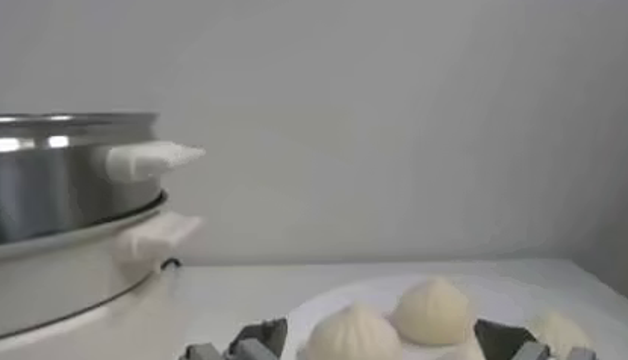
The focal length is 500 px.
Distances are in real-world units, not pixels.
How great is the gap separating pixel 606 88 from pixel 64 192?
673mm

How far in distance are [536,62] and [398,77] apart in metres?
0.19

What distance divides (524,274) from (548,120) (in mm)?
219

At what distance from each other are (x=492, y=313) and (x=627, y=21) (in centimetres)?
44.7

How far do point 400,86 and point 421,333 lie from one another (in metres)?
0.35

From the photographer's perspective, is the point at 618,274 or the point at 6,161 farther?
the point at 618,274

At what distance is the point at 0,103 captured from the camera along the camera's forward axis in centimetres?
68.4

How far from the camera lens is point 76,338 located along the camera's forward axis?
33.4cm

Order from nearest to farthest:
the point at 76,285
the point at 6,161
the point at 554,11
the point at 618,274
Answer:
1. the point at 6,161
2. the point at 76,285
3. the point at 554,11
4. the point at 618,274

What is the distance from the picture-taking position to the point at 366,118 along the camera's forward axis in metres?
0.67

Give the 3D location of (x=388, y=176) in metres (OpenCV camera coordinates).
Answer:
(0.104, -0.005, 0.687)

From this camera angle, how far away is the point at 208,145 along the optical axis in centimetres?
68.4

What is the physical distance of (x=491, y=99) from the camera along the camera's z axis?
66.8 centimetres

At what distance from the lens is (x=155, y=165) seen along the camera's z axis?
0.36 m

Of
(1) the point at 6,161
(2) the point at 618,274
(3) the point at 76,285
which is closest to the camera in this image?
(1) the point at 6,161

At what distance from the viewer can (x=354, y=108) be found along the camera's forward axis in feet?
2.20

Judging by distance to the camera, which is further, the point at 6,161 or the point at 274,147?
the point at 274,147

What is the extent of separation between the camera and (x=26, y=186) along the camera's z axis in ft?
0.99

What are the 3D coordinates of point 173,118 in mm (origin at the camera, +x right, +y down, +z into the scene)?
(-183, -79, 678)

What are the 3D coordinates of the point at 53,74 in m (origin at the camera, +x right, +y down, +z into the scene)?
(-0.330, -0.133, 0.673)

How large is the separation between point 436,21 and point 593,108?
25.7 centimetres

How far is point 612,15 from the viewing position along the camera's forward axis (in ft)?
2.12

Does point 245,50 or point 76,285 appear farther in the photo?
point 245,50
